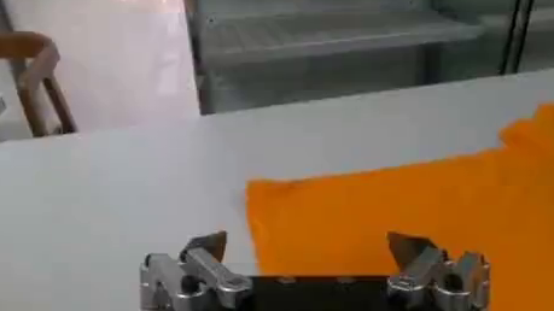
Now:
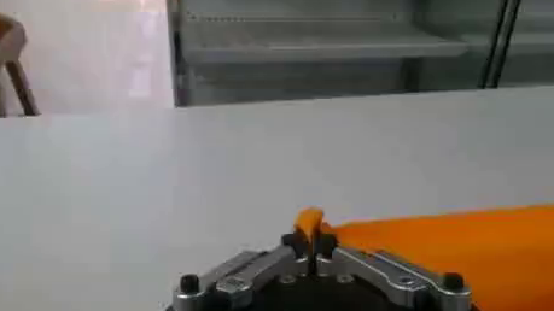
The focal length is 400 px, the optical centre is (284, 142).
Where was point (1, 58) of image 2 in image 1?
[38, 76]
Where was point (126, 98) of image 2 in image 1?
[153, 102]
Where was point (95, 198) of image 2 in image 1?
[127, 207]
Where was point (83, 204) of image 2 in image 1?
[117, 213]
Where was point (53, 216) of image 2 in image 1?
[92, 225]
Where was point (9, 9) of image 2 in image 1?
[41, 24]
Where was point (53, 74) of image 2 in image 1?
[85, 84]
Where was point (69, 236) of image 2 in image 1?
[106, 242]
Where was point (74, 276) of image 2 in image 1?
[112, 276]
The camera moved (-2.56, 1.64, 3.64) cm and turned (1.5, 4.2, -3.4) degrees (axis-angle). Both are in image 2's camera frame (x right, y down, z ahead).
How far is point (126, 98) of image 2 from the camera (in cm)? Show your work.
Match in image 1: (153, 102)
Lens distortion: small
With the camera's turn undone = (153, 102) rotated by (-1.5, -4.2, 3.4) degrees = (122, 103)
Shift in y = 103 - 98 = 5 px, too small to triangulate
Depth ≈ 167.8 cm
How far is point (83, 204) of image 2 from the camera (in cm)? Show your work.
Match in image 1: (117, 213)
Lens distortion: small
With the camera's turn undone = (117, 213) rotated by (-1.5, -4.2, 3.4) degrees = (76, 215)
Shift in y = 215 - 204 = 11 px
Pixels from centre = 215 - 142 = 73 px
Depth = (focal length × move down - pixels from centre × move ahead) / shift = (400 × 1.64 - 73 × 3.64) / 11 = (656 - 265.72) / 11 = 390.28 / 11 = 35.5 cm
